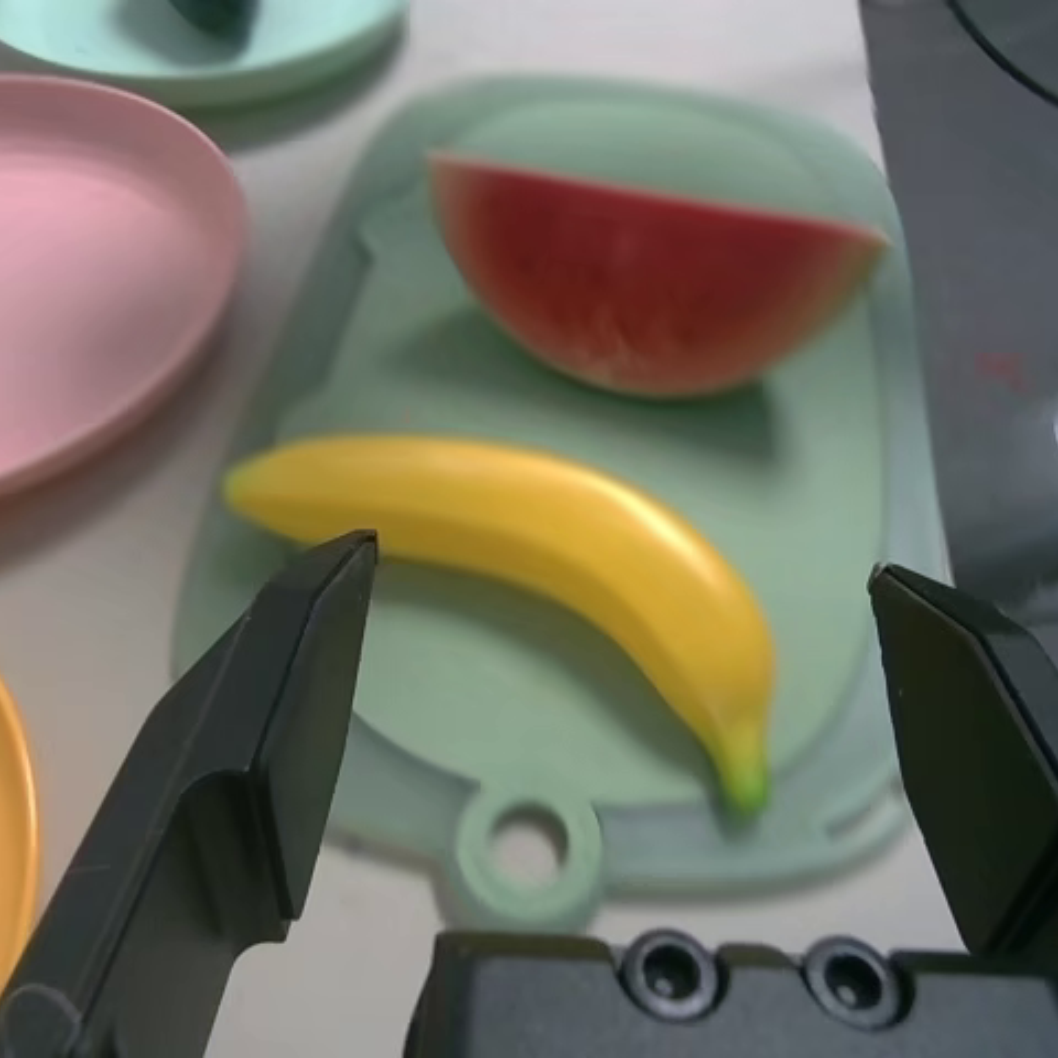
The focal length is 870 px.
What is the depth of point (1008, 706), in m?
0.089
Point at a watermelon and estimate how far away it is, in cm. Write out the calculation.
Position in the image: (642, 292)
Opposite edges: (453, 259), (825, 323)
Size in pixels = sqrt((825 - 453)^2 + (323 - 259)^2) = 377 px
Real size ≈ 11.9 cm
Distance from the camera = focal length * real size / size in pixels = 870 * 11.9 / 377 = 27.5 cm
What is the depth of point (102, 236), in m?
0.325
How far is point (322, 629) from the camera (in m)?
0.100
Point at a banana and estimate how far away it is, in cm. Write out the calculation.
Position in the image: (543, 523)
Opposite edges: (329, 437), (769, 698)
Size in pixels = sqrt((769 - 329)^2 + (698 - 437)^2) = 512 px
Real size ≈ 14.0 cm
Distance from the camera = focal length * real size / size in pixels = 870 * 14.0 / 512 = 23.8 cm
